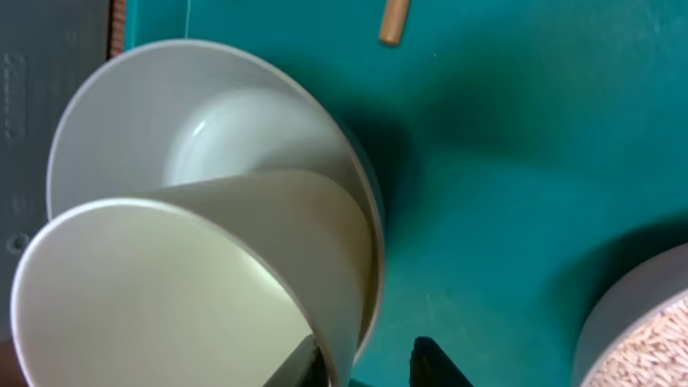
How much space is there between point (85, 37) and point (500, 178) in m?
0.18

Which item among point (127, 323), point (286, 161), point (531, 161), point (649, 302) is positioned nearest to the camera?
point (649, 302)

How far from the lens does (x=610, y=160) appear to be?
0.13 m

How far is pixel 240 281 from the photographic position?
152mm

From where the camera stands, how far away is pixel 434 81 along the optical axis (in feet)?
0.47

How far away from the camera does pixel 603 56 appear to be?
12.6 cm

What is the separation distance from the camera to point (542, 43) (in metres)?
0.13

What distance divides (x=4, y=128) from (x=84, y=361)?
10.7 cm

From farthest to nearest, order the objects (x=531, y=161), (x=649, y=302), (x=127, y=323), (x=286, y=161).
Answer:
(x=286, y=161)
(x=531, y=161)
(x=127, y=323)
(x=649, y=302)

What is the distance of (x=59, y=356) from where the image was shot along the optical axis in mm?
104

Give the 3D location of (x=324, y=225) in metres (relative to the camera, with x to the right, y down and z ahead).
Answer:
(-0.005, 0.008, 0.107)

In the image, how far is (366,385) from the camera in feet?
0.58

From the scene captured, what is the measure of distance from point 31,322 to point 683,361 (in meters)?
0.18

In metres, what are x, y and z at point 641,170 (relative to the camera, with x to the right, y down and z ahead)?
(0.095, -0.007, 0.129)

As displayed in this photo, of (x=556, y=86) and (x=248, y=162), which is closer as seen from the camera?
(x=556, y=86)

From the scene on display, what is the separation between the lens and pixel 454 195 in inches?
5.88

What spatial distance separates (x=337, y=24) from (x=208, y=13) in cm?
5.2

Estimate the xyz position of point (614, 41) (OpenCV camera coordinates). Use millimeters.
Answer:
(82, -46, 125)

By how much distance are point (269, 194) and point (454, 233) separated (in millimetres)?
77

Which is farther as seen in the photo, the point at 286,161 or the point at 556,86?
the point at 286,161

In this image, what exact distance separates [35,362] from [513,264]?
5.54 inches

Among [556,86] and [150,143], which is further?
[150,143]

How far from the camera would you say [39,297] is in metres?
0.10
